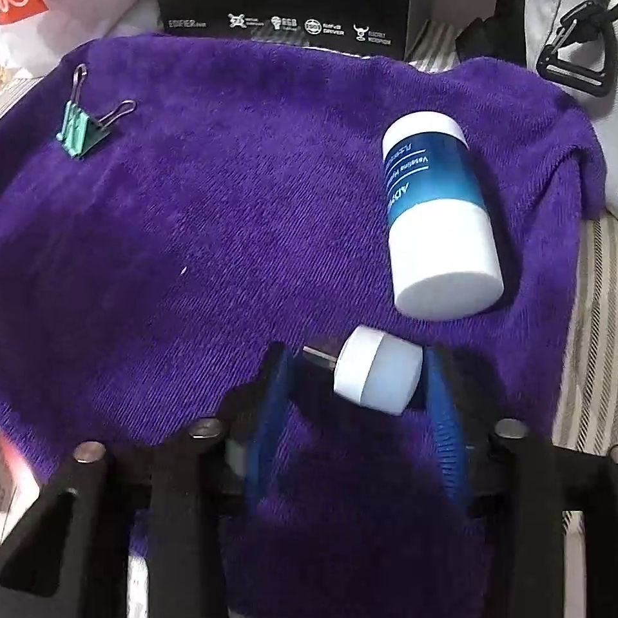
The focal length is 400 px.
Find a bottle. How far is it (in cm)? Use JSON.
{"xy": [444, 263], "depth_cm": 11.3}
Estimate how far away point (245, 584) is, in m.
0.09
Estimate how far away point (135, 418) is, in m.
0.12
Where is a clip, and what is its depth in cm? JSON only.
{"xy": [83, 132], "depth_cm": 18.3}
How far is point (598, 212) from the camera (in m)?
0.17
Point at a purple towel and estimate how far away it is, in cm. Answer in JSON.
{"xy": [125, 283], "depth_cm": 14.6}
